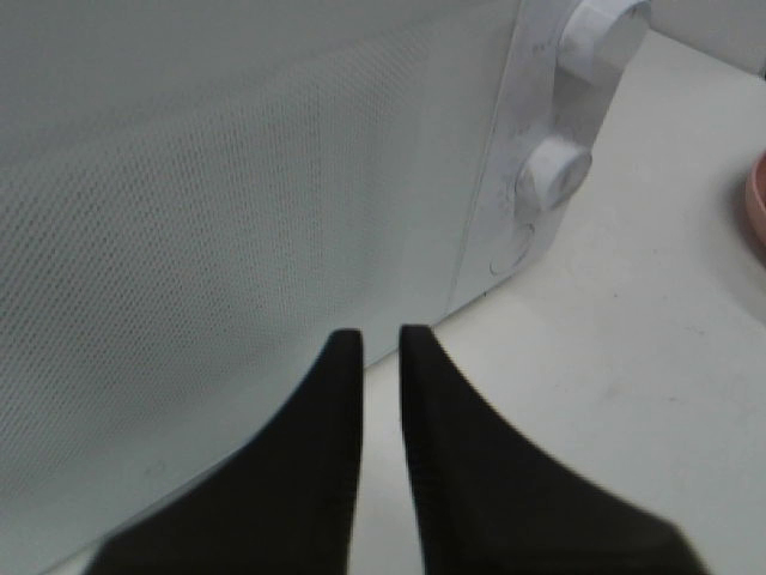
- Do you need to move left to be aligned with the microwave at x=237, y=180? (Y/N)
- Y.
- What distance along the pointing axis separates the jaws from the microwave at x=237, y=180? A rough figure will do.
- Approximately 7 cm.
